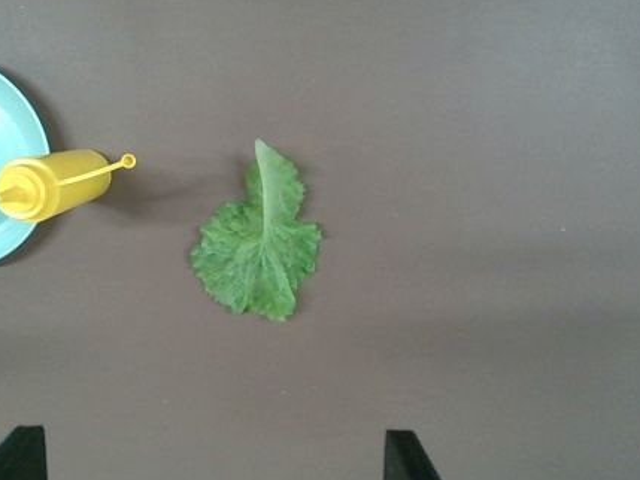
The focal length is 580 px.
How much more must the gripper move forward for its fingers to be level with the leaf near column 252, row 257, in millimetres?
388
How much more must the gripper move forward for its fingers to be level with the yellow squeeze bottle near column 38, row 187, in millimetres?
247
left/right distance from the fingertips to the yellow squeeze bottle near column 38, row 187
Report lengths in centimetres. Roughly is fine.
14 to the left
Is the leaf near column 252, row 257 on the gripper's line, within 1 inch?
yes
